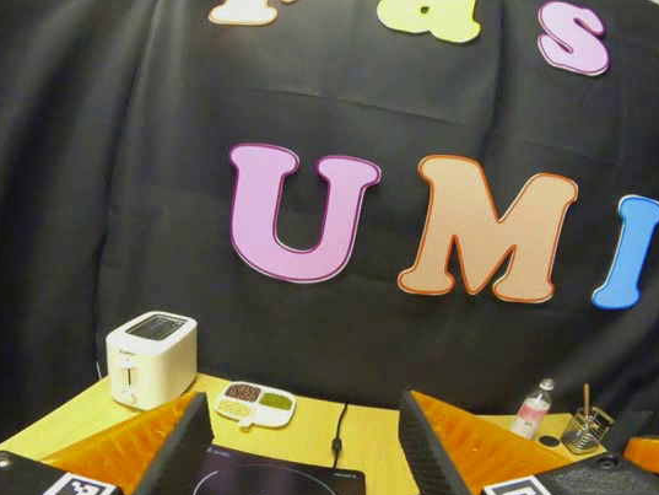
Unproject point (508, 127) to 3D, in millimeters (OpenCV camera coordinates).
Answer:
(368, -271, 707)

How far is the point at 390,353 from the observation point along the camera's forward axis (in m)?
0.791

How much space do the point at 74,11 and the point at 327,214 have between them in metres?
0.770

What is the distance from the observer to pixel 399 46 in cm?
70.6

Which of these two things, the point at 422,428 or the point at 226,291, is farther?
the point at 226,291

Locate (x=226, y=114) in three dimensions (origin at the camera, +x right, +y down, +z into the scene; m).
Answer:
(-0.217, -0.316, 0.764)

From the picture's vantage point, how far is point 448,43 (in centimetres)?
69.3

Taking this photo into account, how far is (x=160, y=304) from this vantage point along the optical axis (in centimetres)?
82.0

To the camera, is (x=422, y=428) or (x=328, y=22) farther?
(x=328, y=22)

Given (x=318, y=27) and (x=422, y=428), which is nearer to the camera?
(x=422, y=428)

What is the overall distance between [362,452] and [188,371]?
0.397 m

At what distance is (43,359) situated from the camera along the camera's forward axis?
2.250 ft

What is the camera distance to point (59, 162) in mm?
672

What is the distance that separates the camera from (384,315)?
778mm

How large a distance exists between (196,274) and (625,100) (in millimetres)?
1094

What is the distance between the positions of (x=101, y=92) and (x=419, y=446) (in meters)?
0.951

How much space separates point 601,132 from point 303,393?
941mm

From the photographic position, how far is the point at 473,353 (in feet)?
2.553

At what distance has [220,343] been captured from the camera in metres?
0.821

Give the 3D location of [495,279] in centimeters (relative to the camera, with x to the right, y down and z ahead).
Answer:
(33.6, 7.7, 74.8)

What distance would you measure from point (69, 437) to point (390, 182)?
779mm
